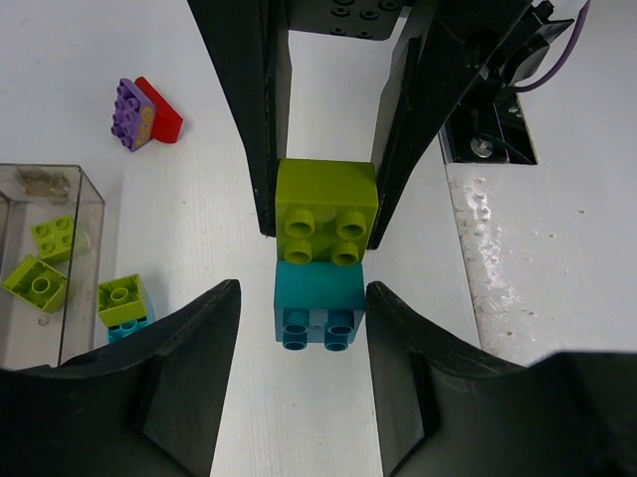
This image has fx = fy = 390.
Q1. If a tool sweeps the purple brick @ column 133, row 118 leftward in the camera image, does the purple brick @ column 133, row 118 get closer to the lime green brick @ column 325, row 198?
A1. No

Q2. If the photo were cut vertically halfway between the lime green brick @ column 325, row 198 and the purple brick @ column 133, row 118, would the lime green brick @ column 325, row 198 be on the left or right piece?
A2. Right

